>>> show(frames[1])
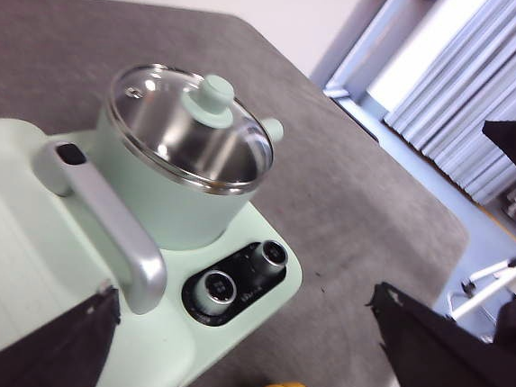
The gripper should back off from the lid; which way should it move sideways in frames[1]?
Right
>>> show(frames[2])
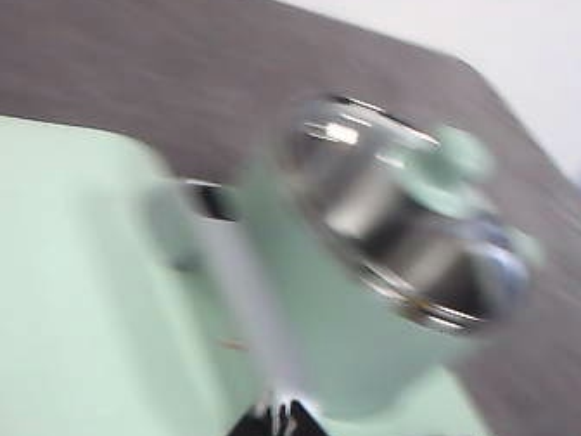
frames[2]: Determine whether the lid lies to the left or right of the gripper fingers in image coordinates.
Right
